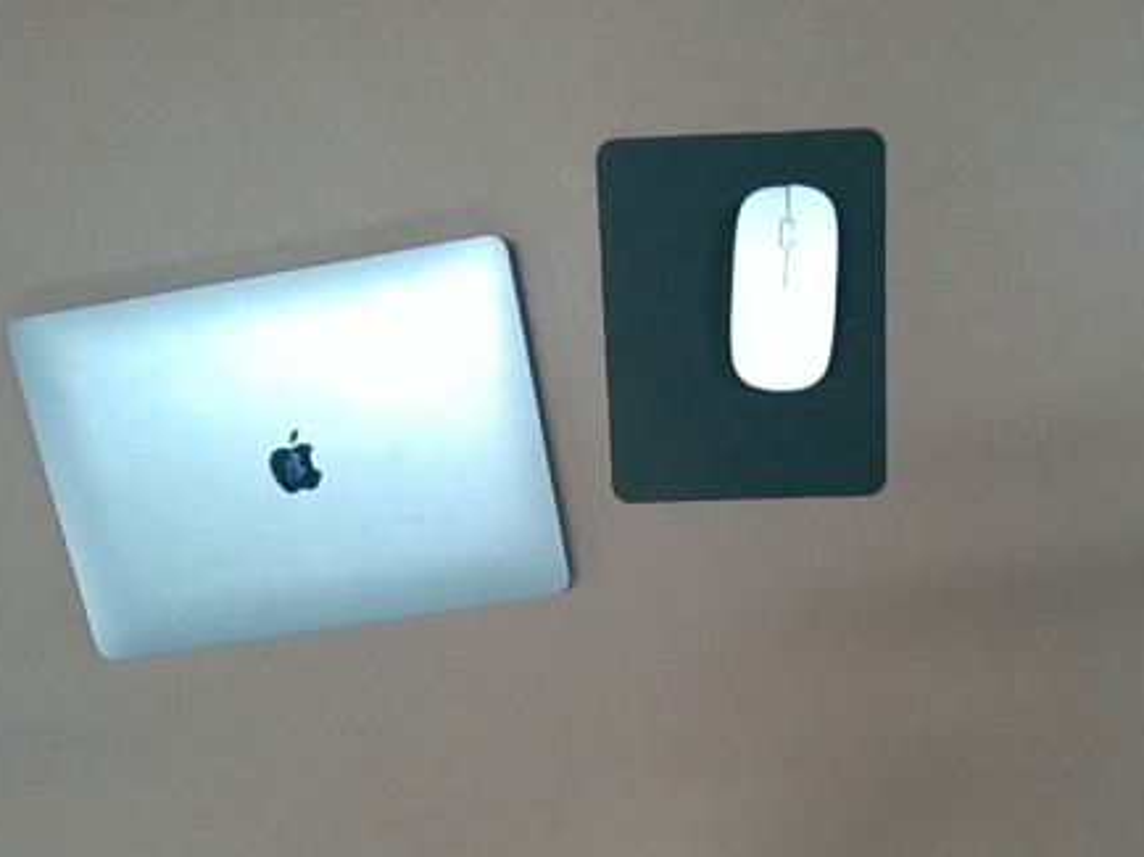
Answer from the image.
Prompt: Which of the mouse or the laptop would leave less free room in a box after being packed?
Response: The laptop.

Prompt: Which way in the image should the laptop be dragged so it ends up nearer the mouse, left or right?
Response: Right.

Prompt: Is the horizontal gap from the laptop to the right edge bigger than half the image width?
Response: Yes.

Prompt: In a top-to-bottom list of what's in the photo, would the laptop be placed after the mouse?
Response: Yes.

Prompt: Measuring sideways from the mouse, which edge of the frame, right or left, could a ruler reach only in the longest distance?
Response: Left.

